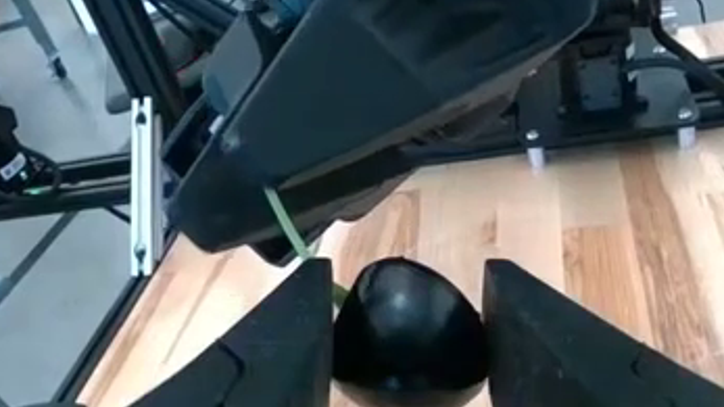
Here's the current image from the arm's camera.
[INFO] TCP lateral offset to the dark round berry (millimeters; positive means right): -2
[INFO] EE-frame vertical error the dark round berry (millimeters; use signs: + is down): 1
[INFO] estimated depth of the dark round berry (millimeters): 96
